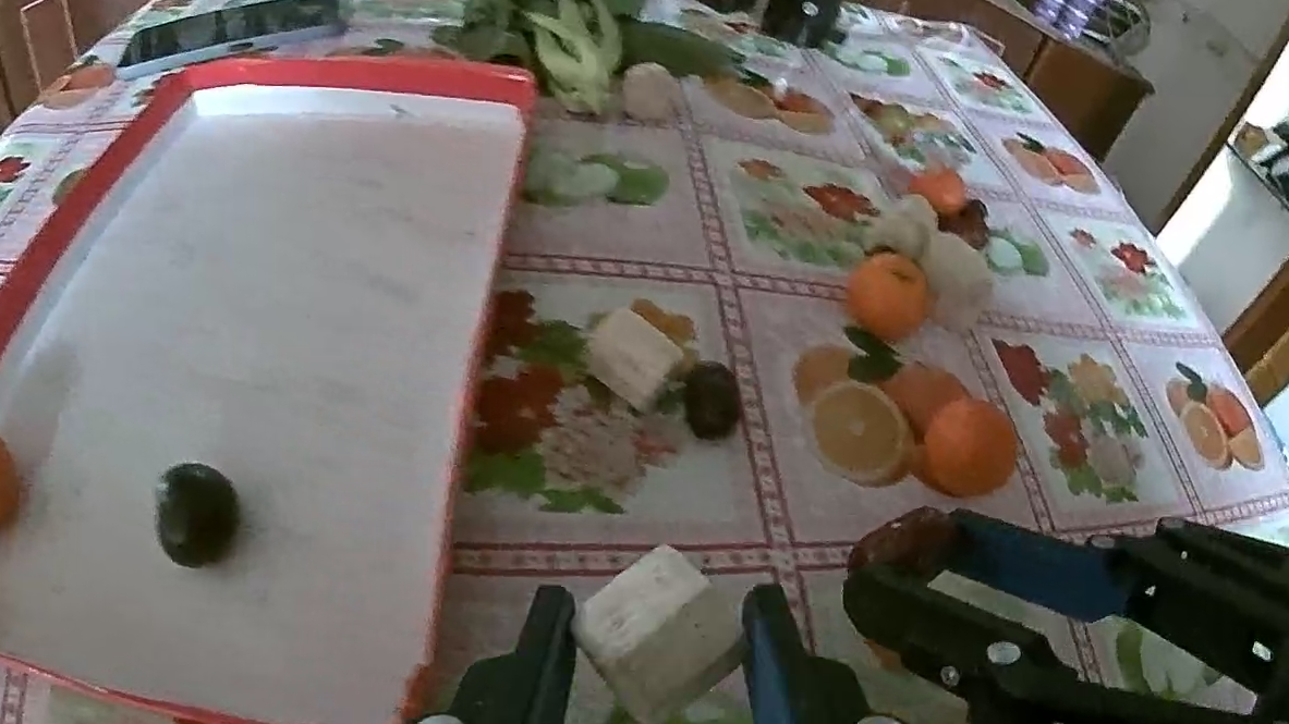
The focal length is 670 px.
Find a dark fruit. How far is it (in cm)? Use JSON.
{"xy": [710, 391], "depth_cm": 21.9}
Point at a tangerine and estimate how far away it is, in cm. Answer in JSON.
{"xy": [886, 287], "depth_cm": 25.5}
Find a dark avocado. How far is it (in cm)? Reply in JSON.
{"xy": [196, 499], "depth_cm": 14.8}
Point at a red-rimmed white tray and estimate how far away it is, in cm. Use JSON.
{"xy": [257, 292], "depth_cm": 21.6}
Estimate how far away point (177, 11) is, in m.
0.348
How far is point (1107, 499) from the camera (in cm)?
25.3
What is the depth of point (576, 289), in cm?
25.1
